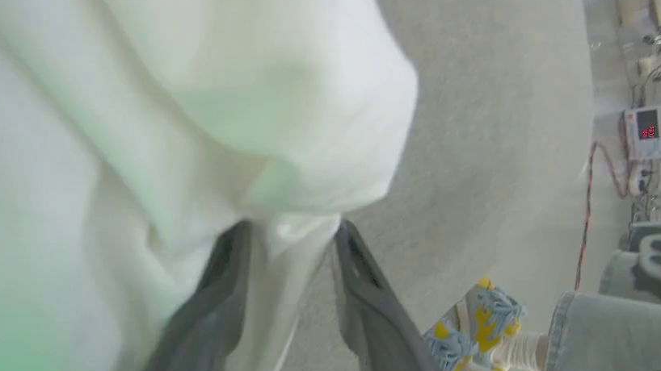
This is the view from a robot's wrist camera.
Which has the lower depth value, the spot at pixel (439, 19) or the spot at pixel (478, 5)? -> The spot at pixel (439, 19)
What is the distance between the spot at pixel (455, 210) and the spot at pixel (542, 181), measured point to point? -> ~140 mm
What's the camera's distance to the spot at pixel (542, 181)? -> ~336 mm
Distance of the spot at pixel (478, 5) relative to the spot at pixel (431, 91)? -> ~81 mm
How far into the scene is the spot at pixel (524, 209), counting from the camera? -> ~314 mm
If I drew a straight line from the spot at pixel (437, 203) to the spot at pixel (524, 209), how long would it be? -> ~128 mm
